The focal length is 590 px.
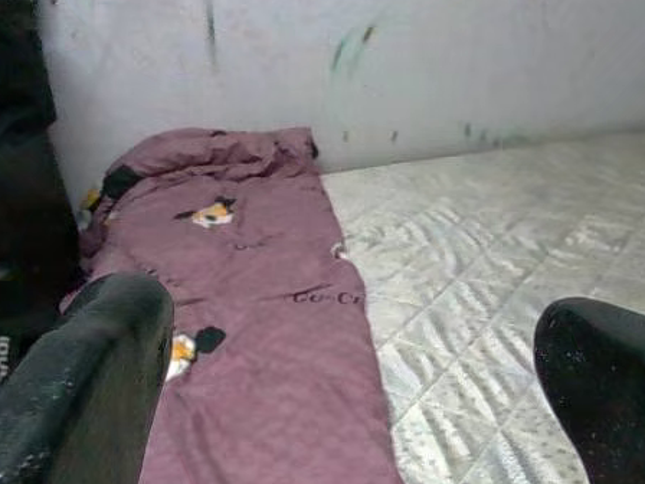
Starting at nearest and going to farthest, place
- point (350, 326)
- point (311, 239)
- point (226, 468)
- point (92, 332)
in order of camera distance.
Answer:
point (92, 332) → point (226, 468) → point (350, 326) → point (311, 239)

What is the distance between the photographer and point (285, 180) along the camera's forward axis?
49.35 inches

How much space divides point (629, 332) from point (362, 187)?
1209mm

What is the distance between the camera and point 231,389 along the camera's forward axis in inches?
25.65

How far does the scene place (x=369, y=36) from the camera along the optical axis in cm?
132.0

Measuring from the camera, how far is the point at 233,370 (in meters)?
0.683

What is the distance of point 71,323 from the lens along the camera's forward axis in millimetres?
77

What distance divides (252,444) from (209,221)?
1.986 feet

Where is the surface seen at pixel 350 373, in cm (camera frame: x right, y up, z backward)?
(3.1, -14.8, -65.2)

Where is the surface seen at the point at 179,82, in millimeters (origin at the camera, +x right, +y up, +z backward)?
(-308, 341, -1290)

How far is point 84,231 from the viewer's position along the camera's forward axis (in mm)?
1300

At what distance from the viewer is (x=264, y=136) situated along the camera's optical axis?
4.248ft

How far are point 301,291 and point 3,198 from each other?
0.555m

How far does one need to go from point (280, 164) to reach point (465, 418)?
2.622ft

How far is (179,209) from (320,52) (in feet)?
1.548

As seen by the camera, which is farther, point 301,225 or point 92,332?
point 301,225

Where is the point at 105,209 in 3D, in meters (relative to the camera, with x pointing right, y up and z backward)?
(-0.459, 0.067, -1.253)

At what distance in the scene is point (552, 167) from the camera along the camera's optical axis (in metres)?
1.287

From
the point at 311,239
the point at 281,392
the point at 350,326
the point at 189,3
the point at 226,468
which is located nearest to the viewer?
the point at 226,468

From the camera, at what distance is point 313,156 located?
1.309m

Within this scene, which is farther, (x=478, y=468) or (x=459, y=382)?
(x=459, y=382)

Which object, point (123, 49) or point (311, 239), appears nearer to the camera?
point (311, 239)

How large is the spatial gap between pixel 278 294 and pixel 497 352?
1.012ft
